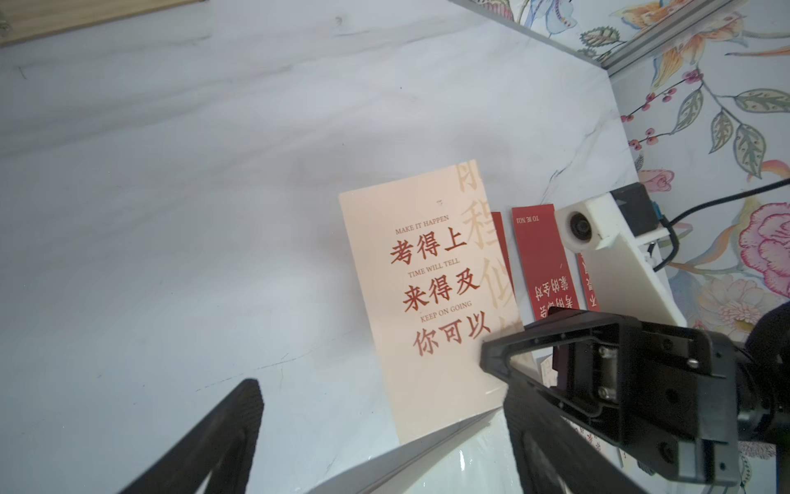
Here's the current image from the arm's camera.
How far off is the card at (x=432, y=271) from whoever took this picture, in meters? around 0.167 metres
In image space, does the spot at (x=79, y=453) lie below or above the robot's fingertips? below
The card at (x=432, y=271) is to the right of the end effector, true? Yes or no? yes
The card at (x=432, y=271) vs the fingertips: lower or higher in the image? higher
